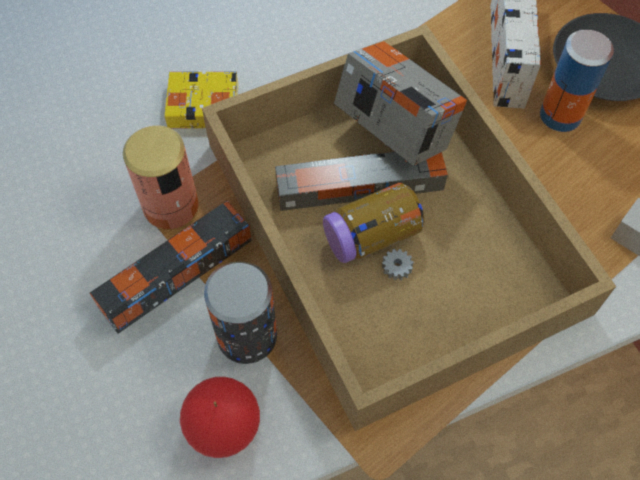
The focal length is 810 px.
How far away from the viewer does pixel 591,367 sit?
172.7 centimetres
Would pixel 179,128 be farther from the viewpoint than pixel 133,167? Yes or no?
Yes
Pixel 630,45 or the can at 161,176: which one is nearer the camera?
The can at 161,176
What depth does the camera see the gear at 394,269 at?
91.2 centimetres
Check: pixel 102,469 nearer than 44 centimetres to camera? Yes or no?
No
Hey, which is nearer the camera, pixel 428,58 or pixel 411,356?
Pixel 411,356
